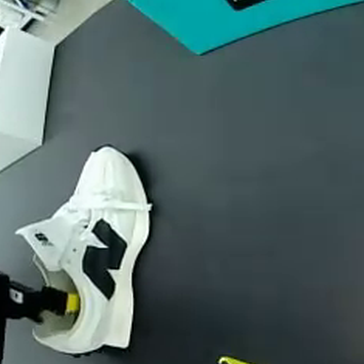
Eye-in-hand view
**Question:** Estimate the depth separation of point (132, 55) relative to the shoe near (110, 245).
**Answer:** 15.9 centimetres

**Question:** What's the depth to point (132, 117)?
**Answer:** 51.1 centimetres

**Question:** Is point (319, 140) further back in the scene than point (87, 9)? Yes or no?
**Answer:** no

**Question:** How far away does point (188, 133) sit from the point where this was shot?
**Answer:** 43.5 centimetres

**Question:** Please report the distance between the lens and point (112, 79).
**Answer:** 57.4 centimetres

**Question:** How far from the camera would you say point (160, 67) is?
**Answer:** 50.2 centimetres

